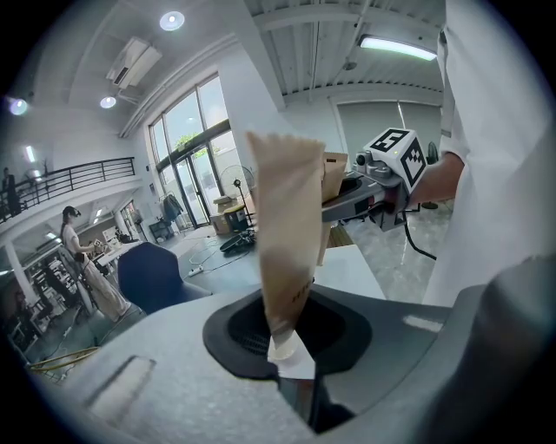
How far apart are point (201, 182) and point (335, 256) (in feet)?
13.490

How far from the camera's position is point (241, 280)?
1385 millimetres

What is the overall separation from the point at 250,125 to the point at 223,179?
153.8cm

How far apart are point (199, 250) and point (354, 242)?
295.4cm

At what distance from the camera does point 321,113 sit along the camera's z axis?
7.497 ft

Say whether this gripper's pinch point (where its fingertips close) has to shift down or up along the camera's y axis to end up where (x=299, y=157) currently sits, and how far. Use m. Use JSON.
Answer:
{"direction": "up", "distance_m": 0.084}

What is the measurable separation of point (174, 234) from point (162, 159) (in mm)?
2792

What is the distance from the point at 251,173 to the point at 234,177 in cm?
59.5

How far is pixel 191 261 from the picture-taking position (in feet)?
6.644

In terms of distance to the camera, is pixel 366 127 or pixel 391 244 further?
pixel 366 127

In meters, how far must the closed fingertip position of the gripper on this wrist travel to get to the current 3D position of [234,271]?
1.689

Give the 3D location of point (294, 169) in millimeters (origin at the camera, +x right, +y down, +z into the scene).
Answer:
(7, -24, 61)

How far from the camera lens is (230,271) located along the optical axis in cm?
156.5

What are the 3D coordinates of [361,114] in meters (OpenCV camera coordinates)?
(1.849, -2.330, 2.185)

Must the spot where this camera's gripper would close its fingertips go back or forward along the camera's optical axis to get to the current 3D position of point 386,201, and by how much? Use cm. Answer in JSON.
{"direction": "forward", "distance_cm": 5.1}

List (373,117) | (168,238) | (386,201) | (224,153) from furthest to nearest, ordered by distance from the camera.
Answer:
1. (168,238)
2. (224,153)
3. (373,117)
4. (386,201)

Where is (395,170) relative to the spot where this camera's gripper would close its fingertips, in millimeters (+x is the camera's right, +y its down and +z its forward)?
(145, -117, 23)

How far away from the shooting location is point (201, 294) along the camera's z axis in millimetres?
671

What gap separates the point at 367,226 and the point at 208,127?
179.51 inches

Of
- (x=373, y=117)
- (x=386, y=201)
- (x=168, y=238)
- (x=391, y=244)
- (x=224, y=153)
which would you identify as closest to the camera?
(x=386, y=201)

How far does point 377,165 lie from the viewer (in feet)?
0.509

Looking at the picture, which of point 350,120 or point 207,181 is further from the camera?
point 207,181

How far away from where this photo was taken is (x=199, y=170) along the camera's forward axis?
341.2 centimetres

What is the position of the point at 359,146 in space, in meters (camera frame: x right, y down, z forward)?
(1.789, -1.624, 2.452)

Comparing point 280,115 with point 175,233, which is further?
point 175,233

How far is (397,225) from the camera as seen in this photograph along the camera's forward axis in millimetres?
189

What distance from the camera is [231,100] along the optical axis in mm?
2391
